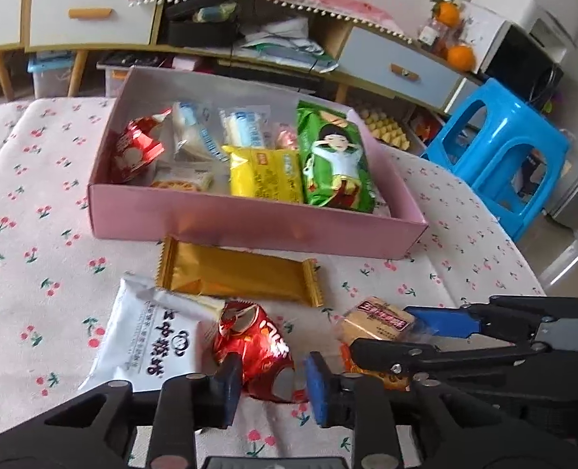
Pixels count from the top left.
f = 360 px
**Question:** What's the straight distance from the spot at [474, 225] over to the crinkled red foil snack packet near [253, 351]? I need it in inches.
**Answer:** 14.1

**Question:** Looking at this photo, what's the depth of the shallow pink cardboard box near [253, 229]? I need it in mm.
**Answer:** 234

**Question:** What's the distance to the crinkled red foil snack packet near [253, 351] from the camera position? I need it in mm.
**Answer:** 159

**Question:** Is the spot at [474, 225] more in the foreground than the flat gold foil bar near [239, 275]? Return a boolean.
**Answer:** false

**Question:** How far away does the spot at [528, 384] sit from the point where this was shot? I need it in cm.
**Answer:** 10.5

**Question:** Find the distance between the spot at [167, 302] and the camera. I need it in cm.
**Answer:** 18.5

